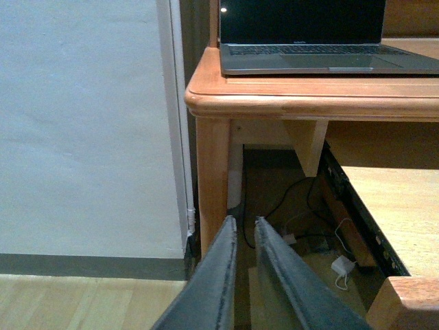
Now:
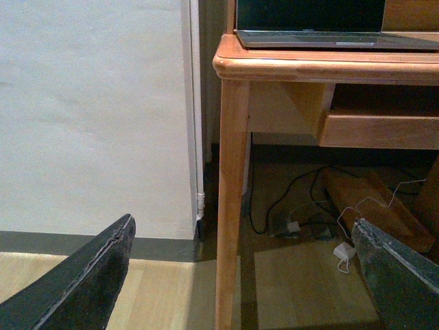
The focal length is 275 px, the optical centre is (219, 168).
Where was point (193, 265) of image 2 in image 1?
[184, 283]
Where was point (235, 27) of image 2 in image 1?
[219, 38]
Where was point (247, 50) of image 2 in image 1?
[226, 78]
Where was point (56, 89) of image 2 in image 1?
[27, 108]
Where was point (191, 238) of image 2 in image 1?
[182, 257]
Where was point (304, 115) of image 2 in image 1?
[295, 147]
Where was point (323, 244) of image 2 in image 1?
[320, 258]
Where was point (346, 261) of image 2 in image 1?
[344, 276]
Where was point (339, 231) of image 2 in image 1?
[337, 243]
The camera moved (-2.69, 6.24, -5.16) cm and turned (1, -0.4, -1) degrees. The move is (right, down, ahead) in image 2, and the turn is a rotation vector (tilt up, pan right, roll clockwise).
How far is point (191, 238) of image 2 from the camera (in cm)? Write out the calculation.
In image 1: (182, 257)
Lens distortion: small
With the camera's turn undone = (182, 257) rotated by (-1, 0.4, 1) degrees = (182, 262)
Shift in y = 262 − 238 = 24 px
Pixels from centre = 262 − 168 = 94 px
Depth = (focal length × move down − pixels from centre × move ahead) / shift = (275 × 6.24 − 94 × (-5.16)) / 24 = (1716 − (-485.04)) / 24 = 2201.04 / 24 = 91.7 cm
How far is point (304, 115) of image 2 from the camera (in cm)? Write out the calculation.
In image 1: (295, 147)
Lens distortion: small
With the camera's turn undone = (295, 147) rotated by (-1, 0.4, 1) degrees = (297, 153)
Shift in y = 153 − 115 = 38 px
Pixels from centre = 153 − 168 = -15 px
Depth = (focal length × move down − pixels from centre × move ahead) / shift = (275 × 6.24 − (-15) × (-5.16)) / 38 = (1716 − 77.4) / 38 = 1638.6 / 38 = 43.1 cm
